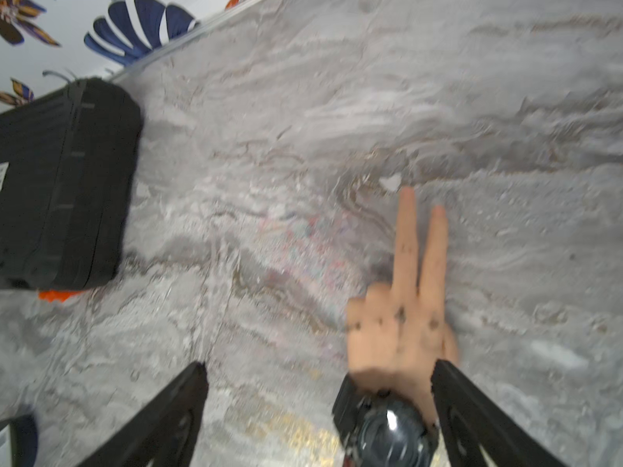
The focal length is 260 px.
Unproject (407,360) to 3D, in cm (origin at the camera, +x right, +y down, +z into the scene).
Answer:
(6.6, 8.2, 17.9)

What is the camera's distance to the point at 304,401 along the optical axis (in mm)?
251

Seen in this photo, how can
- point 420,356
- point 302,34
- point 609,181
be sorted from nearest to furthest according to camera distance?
point 420,356, point 609,181, point 302,34

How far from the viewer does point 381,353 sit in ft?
0.607

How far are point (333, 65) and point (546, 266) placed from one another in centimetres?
30.1

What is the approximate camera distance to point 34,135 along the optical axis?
39.4cm

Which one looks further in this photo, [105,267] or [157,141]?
[157,141]

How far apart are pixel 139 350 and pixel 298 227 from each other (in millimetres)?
246

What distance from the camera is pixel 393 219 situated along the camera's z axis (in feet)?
0.851

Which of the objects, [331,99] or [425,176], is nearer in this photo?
[425,176]

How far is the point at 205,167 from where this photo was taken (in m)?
0.363

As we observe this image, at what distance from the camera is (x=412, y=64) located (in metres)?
0.289

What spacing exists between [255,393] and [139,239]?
25.7cm

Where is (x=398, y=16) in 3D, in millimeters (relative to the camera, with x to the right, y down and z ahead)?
(106, -247, 309)

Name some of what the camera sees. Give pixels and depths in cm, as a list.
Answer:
- watch (388, 428): 16.0 cm

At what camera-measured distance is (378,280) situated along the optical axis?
9.90 inches

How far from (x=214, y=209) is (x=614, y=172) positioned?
399mm

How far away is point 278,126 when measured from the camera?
13.17 inches
